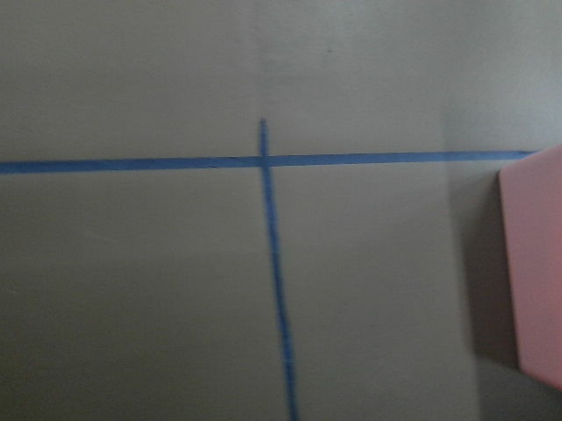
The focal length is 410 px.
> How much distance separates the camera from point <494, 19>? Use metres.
0.466 m
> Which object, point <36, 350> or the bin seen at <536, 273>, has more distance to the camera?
the bin seen at <536, 273>
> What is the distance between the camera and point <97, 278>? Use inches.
13.0 in
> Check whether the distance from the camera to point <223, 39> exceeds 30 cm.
yes
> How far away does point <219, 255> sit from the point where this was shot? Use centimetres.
35.7 cm
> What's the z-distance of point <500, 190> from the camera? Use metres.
0.440 m
